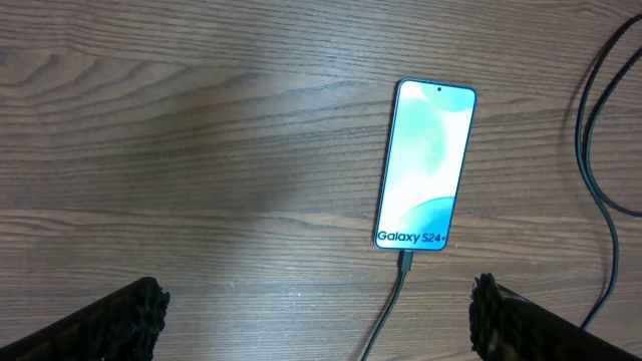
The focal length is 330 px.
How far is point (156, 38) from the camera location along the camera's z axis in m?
0.250

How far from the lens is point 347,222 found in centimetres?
31.0

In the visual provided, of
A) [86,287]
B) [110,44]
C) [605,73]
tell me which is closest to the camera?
[110,44]

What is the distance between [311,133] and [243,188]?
0.251 feet

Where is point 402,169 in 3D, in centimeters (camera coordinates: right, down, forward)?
(7.4, -1.0, 29.9)

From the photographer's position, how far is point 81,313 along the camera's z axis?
0.232 ft

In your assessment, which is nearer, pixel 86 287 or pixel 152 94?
pixel 152 94

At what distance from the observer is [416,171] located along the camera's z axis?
11.86 inches

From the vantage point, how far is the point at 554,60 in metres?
0.306

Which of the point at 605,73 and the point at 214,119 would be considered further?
the point at 605,73

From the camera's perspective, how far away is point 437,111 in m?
0.290

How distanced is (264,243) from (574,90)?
33.6 centimetres

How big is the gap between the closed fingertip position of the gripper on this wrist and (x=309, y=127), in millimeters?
206

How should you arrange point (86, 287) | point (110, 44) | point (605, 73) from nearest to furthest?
point (110, 44), point (86, 287), point (605, 73)

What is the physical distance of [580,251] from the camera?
36.4 centimetres

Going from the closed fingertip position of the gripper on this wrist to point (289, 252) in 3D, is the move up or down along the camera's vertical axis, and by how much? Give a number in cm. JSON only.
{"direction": "down", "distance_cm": 3.3}

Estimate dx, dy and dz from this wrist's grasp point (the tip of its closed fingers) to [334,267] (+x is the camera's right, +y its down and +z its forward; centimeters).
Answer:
(1.3, 5.0, 22.3)

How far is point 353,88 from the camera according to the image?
0.283 meters

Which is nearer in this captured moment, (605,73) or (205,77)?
(205,77)

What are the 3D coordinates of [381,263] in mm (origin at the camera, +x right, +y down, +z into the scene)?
(59, 82, 326)

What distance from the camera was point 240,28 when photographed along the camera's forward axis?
258 millimetres

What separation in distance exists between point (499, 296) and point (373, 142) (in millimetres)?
222

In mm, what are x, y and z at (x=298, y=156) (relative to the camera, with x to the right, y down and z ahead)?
(-21, -21, 289)

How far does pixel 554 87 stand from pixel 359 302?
0.935ft

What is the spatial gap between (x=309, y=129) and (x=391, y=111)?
7.6 centimetres

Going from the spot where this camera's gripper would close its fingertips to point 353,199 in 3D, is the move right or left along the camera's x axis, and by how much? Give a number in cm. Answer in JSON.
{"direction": "right", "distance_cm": 3.0}

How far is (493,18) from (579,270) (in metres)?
0.297
